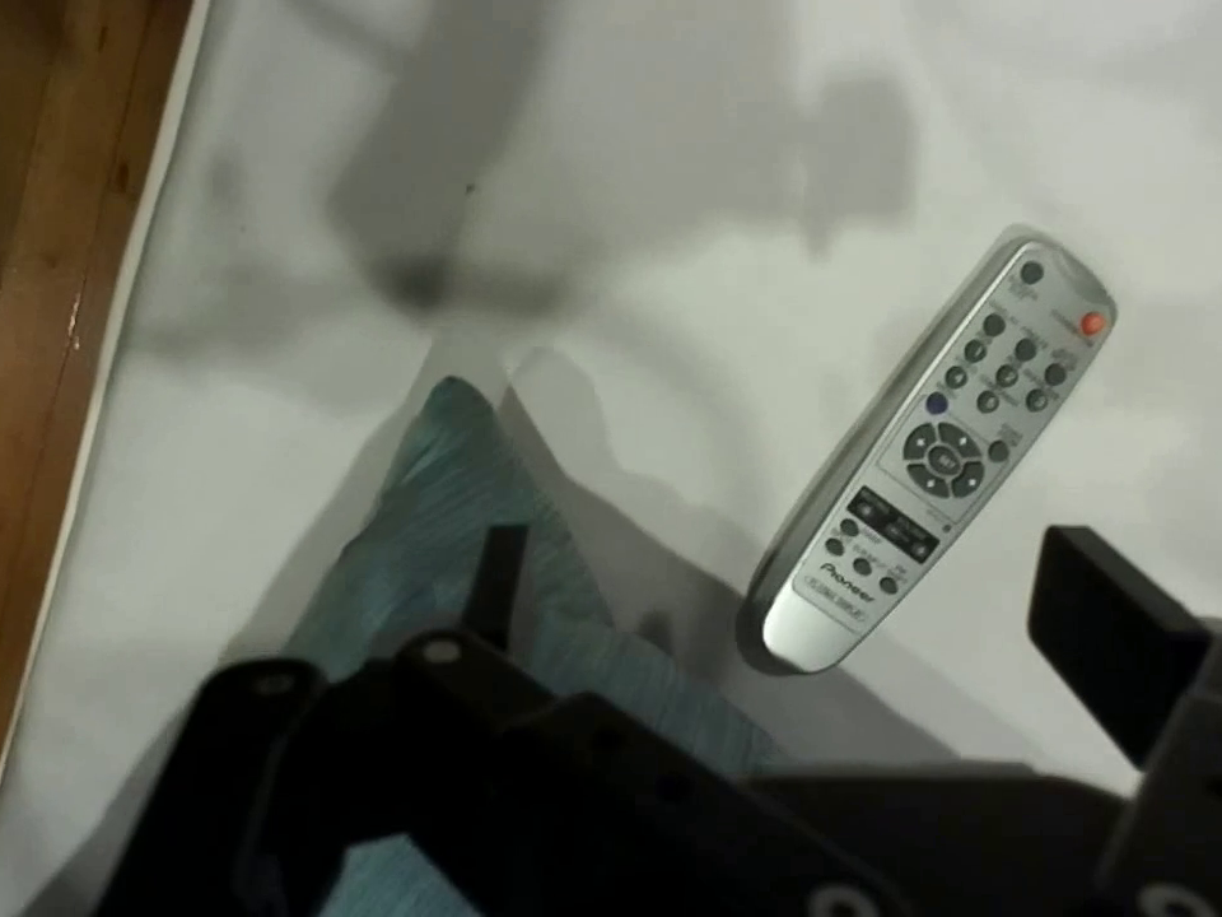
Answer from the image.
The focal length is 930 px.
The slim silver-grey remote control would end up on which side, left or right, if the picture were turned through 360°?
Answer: Right.
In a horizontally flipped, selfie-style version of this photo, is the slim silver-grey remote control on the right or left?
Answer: Left.
